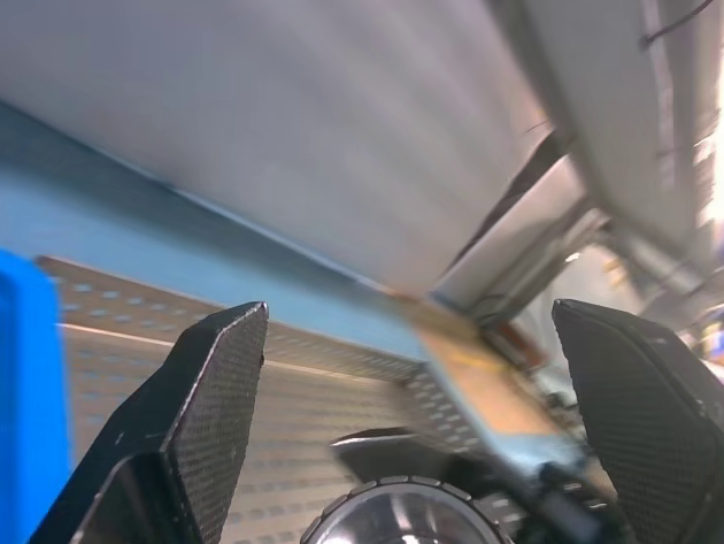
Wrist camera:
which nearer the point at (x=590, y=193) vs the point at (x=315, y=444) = the point at (x=315, y=444)
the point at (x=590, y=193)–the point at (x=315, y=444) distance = 85.3 centimeters
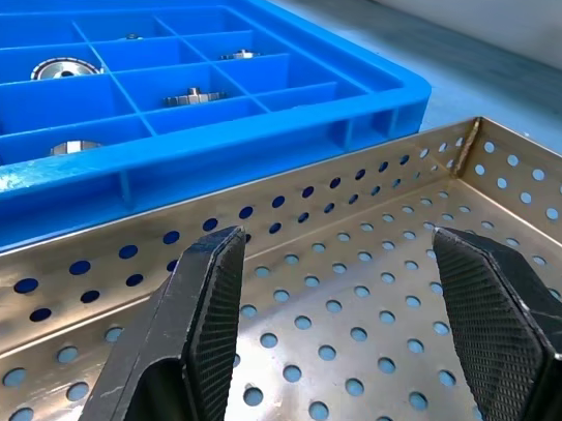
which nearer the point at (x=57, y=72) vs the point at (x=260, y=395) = the point at (x=260, y=395)
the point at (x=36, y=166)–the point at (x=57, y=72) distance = 12.9 centimeters
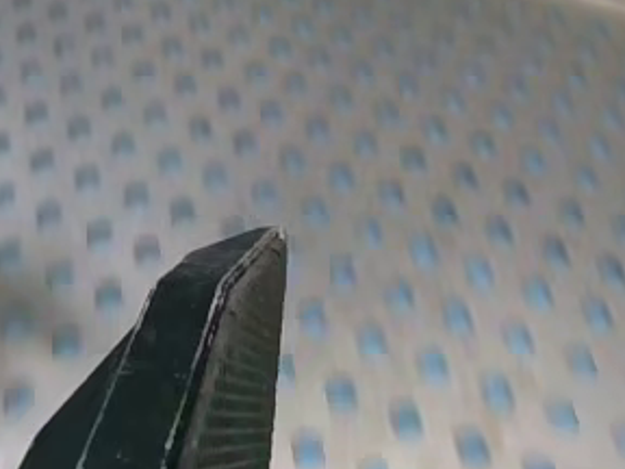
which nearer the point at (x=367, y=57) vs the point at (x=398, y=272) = the point at (x=398, y=272)
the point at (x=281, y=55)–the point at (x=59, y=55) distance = 6.6 centimeters
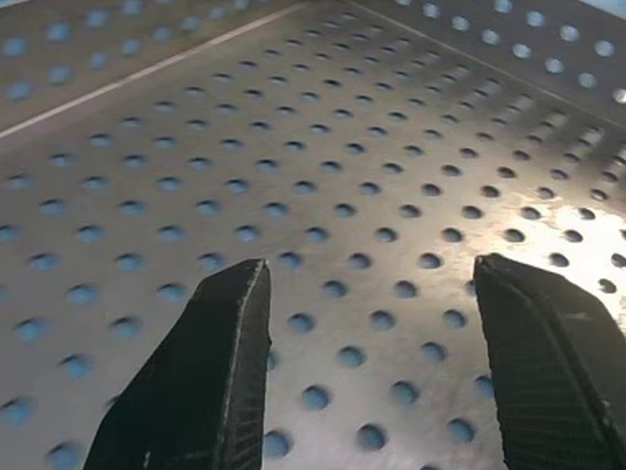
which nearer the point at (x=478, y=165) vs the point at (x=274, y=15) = the point at (x=478, y=165)
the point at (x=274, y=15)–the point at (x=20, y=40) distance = 12.2 centimeters
